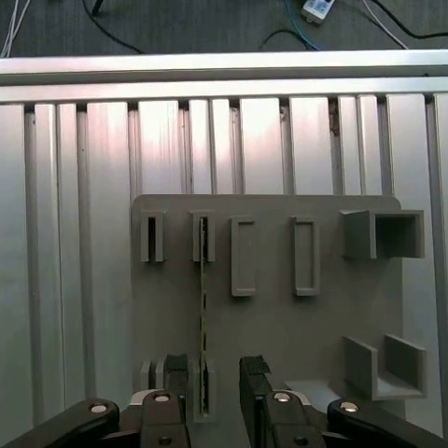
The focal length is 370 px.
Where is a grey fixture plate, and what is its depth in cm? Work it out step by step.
Pixel: (286, 327)
Endpoints: (133, 320), (400, 320)
Apparent size = 400 - 133 = 267 px
Real size ≈ 20.4 cm
Distance from the camera = focal length · real size / apparent size = 370 · 20.4 / 267 = 28.3 cm
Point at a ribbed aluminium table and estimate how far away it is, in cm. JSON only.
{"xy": [6, 281], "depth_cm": 27.9}
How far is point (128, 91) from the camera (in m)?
0.287
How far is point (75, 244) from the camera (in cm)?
28.3
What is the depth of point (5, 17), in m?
1.136
